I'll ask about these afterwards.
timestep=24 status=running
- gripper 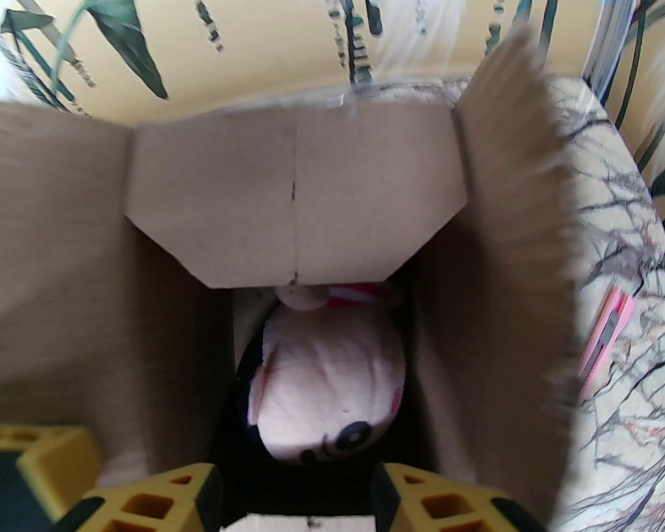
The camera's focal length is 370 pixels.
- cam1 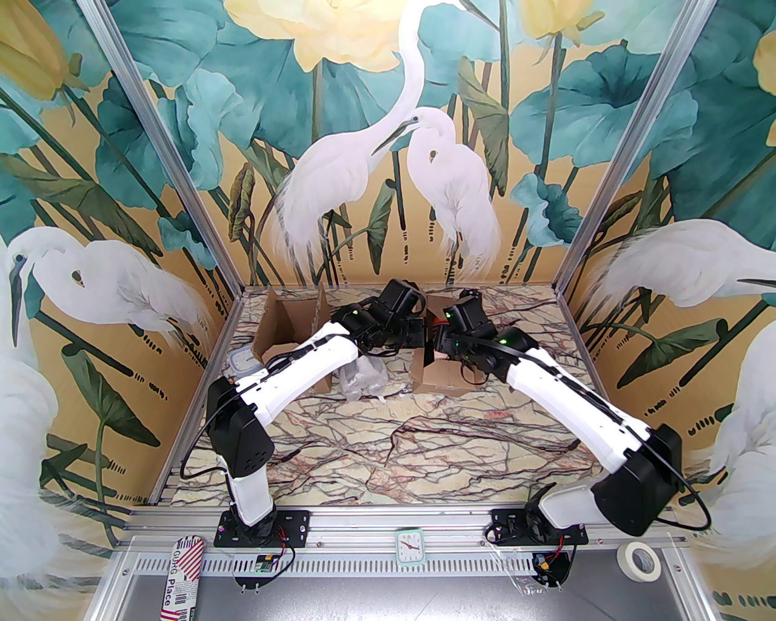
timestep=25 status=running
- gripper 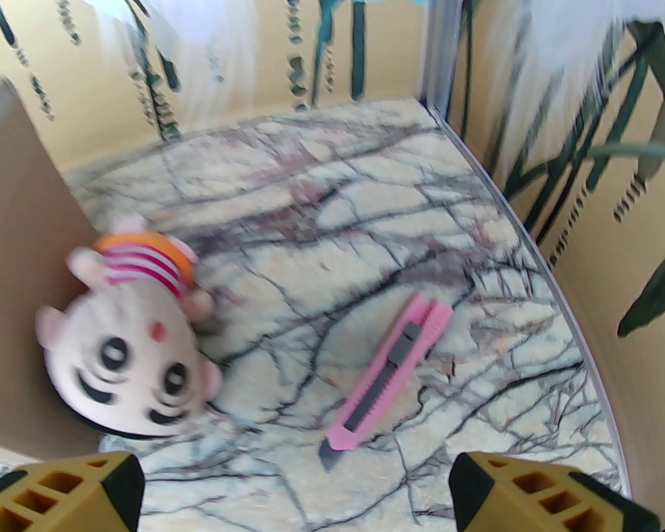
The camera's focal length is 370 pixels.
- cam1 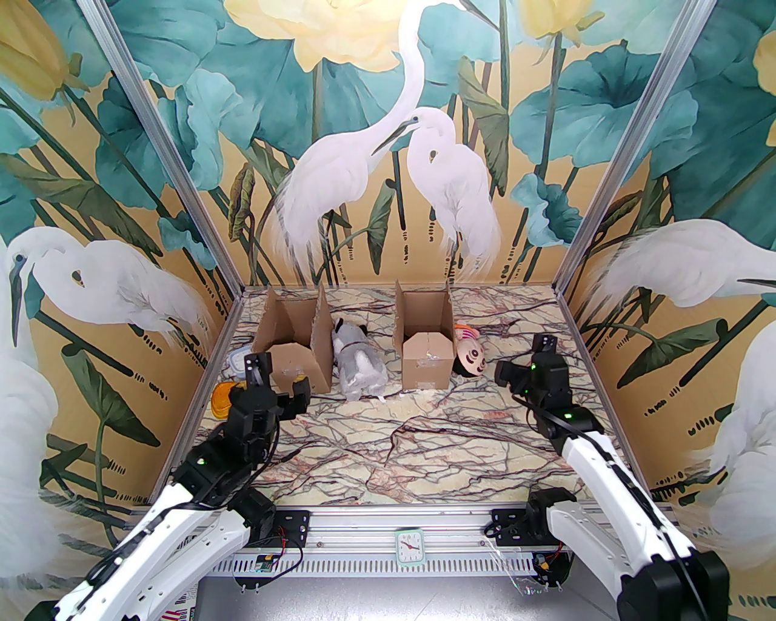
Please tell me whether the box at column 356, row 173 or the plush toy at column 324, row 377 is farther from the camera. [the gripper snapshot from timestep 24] the plush toy
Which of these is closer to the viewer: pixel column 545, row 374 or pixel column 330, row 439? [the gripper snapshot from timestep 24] pixel column 545, row 374
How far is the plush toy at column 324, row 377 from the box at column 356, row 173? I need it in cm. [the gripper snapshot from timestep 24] about 10.4 cm
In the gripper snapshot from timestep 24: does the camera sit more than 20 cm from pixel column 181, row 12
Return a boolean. true
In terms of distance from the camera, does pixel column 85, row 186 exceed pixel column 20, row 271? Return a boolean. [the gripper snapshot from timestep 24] true
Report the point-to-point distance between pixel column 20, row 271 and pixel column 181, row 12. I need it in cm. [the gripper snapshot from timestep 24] about 38.6 cm
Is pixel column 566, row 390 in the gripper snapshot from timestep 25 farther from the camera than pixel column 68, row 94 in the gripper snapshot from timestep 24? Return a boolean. false
